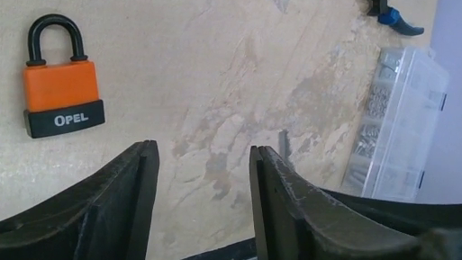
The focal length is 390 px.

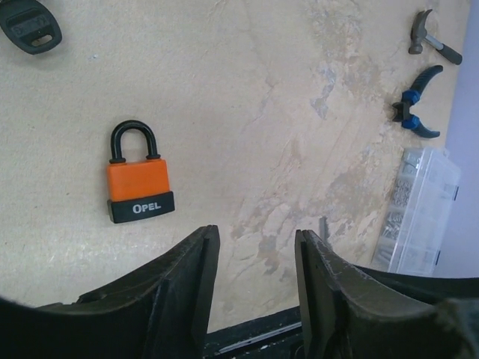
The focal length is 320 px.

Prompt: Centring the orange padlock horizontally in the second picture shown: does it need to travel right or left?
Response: right

